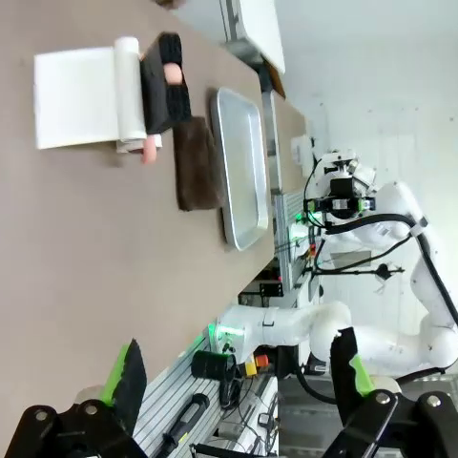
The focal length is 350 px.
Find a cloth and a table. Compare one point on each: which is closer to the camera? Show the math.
Cloth: at (197, 161), depth ≈ 59.1 cm
Table: at (0, 248), depth ≈ 27.4 cm
Depths: 27.4 < 59.1
Closer to the camera: table
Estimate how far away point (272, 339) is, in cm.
95.8
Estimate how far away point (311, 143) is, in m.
2.49
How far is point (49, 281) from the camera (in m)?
0.32
